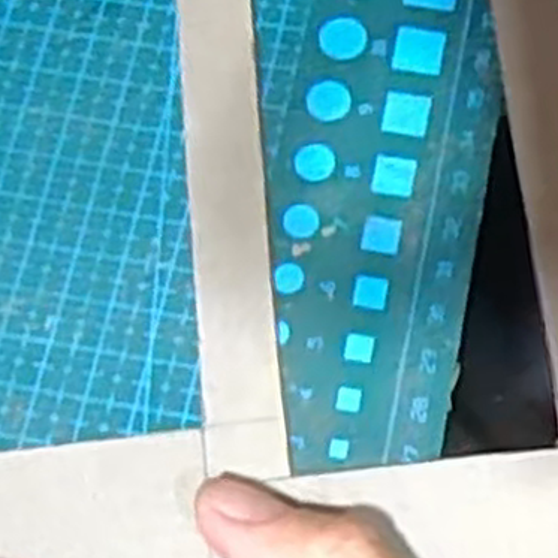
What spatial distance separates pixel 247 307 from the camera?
0.727 feet

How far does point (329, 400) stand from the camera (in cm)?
21.5

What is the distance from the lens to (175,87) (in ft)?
0.800

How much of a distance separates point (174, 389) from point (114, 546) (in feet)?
0.106

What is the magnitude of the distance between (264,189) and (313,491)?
2.54 inches

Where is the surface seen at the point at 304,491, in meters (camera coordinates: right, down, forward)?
(0.005, 0.040, 0.207)

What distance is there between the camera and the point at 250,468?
209mm

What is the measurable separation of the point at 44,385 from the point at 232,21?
0.090 metres

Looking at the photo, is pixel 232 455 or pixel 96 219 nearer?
pixel 232 455

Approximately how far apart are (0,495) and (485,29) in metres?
0.141

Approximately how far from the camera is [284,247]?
0.747 ft

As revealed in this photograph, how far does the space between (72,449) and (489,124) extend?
10.9 centimetres

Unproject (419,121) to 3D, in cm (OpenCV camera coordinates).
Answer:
(3.0, -3.4, 23.6)

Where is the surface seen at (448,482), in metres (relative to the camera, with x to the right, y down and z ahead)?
(0.032, 0.039, 0.205)

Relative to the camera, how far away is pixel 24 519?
210mm

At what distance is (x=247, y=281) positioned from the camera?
0.223 meters

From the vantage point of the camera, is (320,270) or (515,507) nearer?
(515,507)

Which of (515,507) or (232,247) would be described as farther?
(232,247)

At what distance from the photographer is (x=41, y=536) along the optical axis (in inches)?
8.20

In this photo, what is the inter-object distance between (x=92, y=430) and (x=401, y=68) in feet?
0.332

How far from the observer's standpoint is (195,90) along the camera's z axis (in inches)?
9.45
